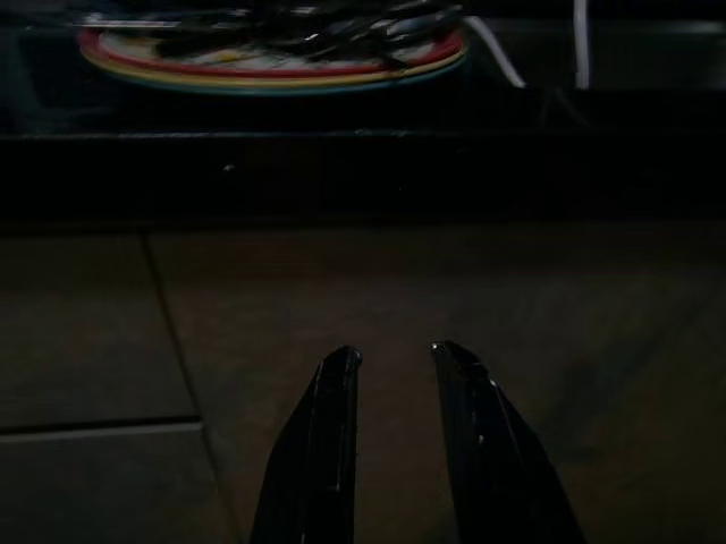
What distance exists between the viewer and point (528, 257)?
0.915 ft

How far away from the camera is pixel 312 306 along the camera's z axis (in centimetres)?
29.2

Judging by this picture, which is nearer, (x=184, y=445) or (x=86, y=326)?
(x=86, y=326)

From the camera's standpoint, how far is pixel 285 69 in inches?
9.16

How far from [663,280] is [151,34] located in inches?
13.71

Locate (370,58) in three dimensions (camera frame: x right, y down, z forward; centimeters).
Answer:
(0.1, -12.2, 25.8)

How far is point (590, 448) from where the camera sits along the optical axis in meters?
0.412

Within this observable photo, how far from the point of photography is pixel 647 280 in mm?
298

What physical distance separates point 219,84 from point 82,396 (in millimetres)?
249

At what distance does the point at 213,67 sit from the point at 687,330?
1.171ft

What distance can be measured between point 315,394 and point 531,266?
22.5 cm

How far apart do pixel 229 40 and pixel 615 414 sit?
40.2cm

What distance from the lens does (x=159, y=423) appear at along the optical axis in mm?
356

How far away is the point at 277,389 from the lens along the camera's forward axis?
0.340 m

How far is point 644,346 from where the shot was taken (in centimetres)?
33.6

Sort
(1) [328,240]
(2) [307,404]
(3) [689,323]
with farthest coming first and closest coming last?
(3) [689,323]
(1) [328,240]
(2) [307,404]

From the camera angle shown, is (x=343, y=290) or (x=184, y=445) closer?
(x=343, y=290)

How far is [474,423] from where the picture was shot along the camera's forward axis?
0.266 feet

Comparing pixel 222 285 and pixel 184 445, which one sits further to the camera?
pixel 184 445

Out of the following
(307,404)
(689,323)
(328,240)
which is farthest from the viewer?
(689,323)

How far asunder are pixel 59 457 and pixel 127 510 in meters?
0.099

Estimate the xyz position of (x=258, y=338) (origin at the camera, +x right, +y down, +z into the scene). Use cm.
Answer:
(-7.5, 4.4, 30.7)

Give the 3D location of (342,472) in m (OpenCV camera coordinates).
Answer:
(-0.004, 0.032, 0.073)
